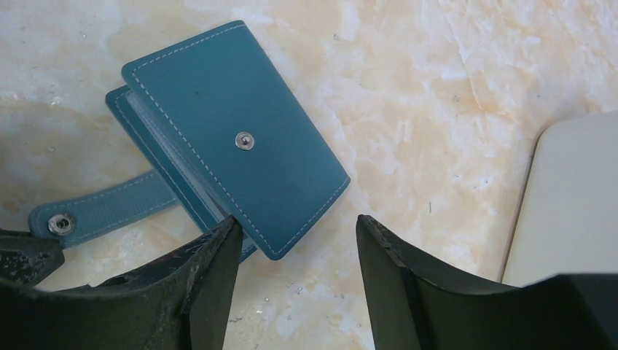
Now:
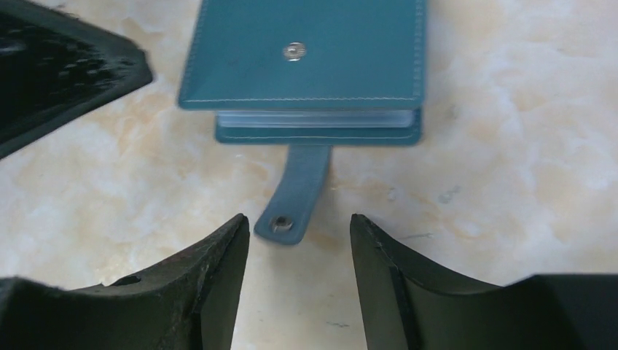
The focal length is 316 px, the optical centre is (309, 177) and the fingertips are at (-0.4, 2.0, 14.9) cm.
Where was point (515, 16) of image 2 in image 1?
[333, 58]
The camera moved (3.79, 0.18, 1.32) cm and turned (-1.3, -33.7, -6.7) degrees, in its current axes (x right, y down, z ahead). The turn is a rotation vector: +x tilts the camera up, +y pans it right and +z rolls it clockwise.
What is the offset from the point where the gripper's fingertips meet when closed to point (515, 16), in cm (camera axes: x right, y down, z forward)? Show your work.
Match in image 1: (333, 58)
Lens distortion: small
Corrected for the turn = (333, 58) rotated by (1.3, 33.7, 6.7) degrees = (579, 32)
Shift in x = 579 - 515 = 64 px
Pixels from centre = 579 - 309 = 270 px
Depth = (focal length * move right - pixels from centre * move ahead) / shift = (316 * 3.79 - 270 * 1.32) / 64 = (1197.64 - 356.4) / 64 = 841.24 / 64 = 13.1 cm
Right of the camera = (x - centre x) * depth / focal length = (515 - 309) * 13.1 / 316 = 8.5 cm
Down from the camera = (y - centre y) * depth / focal length = (16 - 177) * 13.1 / 316 = -6.7 cm
From the fingertips = (right, down, depth) - fingertips = (8.5, -6.7, 13.1) - (-0.4, 2.0, 14.9) = (8.9, -8.7, -1.8) cm
Would the fingertips close on that exact spot? no
